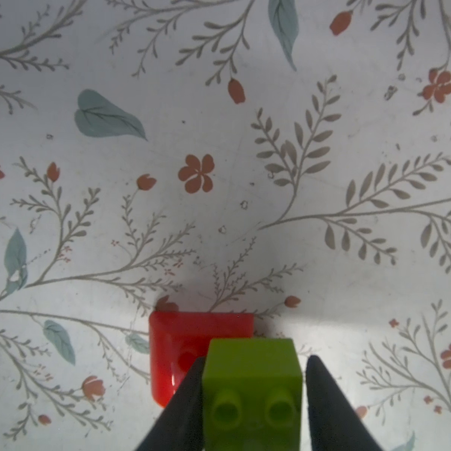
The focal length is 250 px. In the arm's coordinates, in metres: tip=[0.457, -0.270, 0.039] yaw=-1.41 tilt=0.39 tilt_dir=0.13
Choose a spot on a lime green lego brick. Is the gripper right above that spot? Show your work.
Lime green lego brick: pixel (252, 390)
Where the gripper would land: (255, 368)
Error right in the picture ~ -0.001 m
Error up in the picture ~ 0.007 m, after correcting for the viewing angle (in raw pixels, the point is below the landing spot)
Picture right, in the arm's axes = (cos(yaw), sin(yaw)) = (cos(-1.41), sin(-1.41)) = (0.160, -0.987)
Picture up, in the arm's axes = (-sin(yaw), cos(yaw)) = (0.987, 0.160)
Move = error right * picture right + error up * picture up = -0.001 * (0.160, -0.987) + 0.007 * (0.987, 0.160) = (0.007, 0.002) m
Target = tip + move = (0.457, -0.270) + (0.007, 0.002) = (0.464, -0.268) m
Length of the move = sqrt(0.007**2 + 0.002**2) = 0.007 m
Lined up (within 0.02 m)? 0.007 < 0.02, so yes
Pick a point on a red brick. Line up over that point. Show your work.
Red brick: pixel (180, 344)
Where the gripper would land: (255, 368)
Error right in the picture ~ -0.031 m
Error up in the picture ~ 0.004 m
Picture right, in the arm's axes = (cos(yaw), sin(yaw)) = (cos(-1.41), sin(-1.41)) = (0.160, -0.987)
Picture up, in the arm's axes = (-sin(yaw), cos(yaw)) = (0.987, 0.160)
Move = error right * picture right + error up * picture up = -0.031 * (0.160, -0.987) + 0.004 * (0.987, 0.160) = (-0.001, 0.031) m
Target = tip + move = (0.457, -0.270) + (-0.001, 0.031) = (0.456, -0.239) m
Length of the move = sqrt((-0.001)**2 + 0.031**2) = 0.031 m
Lined up to begin with (within 0.02 m)? 0.031 >= 0.02, so no
